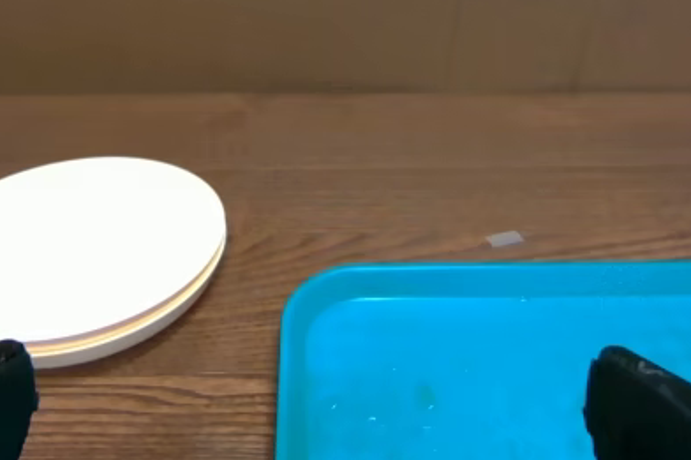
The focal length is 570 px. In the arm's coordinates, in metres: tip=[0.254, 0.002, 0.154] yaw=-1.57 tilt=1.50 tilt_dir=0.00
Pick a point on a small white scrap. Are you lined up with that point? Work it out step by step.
Small white scrap: pixel (506, 238)
Going straight down, the gripper lands: below the image
Error right in the image ~ 0.139 m
Error up in the image ~ 0.256 m
Image right, in the arm's axes = (cos(yaw), sin(yaw)) = (cos(-1.57), sin(-1.57)) = (0.001, -1.000)
Image up, in the arm's axes = (-sin(yaw), cos(yaw)) = (1.000, 0.001)
Move = error right * image right + error up * image up = 0.139 * (0.001, -1.000) + 0.256 * (1.000, 0.001) = (0.256, -0.139) m
Target = tip + move = (0.254, 0.002) + (0.256, -0.139) = (0.510, -0.137) m
Distance to move = sqrt(0.256**2 + (-0.139)**2) = 0.291 m
Lined up (within 0.02 m)? 0.291 >= 0.02, so no
